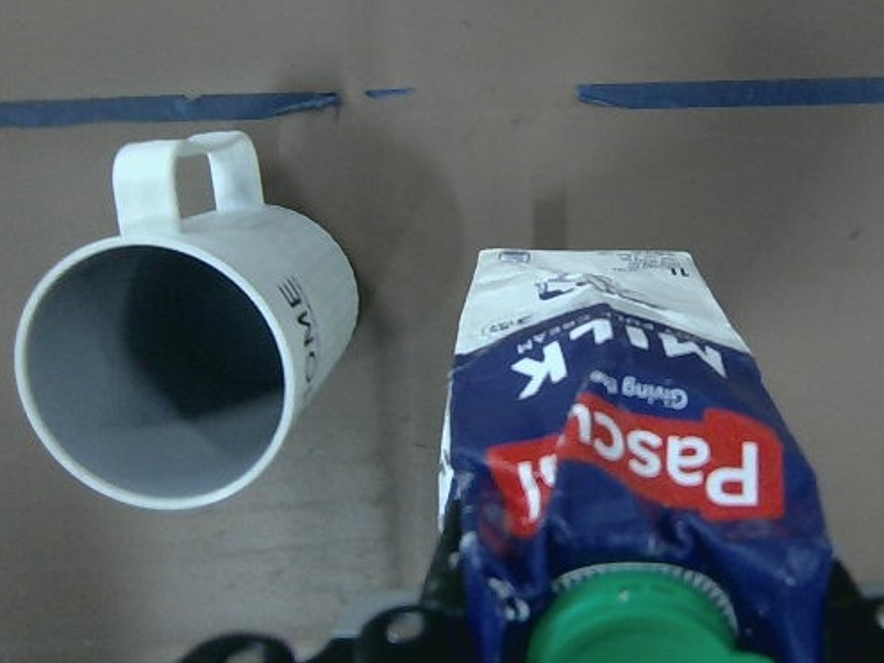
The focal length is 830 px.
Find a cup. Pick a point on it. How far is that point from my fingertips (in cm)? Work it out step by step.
Where the fingertips would meet: at (624, 546), depth ≈ 16.0 cm
Cup: at (175, 344), depth ≈ 31.5 cm
Ahead = object depth - fingertip depth = 31.5 - 16.0 = 15.5 cm
Right of the fingertips ≈ -15.9 cm
Down from the fingertips ≈ -2.1 cm
Distance = √(ahead² + right² + down²) = √(15.5² + (-15.9)² + (-2.1)²) = 22.3 cm
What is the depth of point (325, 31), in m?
0.315
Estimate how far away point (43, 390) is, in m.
0.244
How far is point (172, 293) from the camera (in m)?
0.313
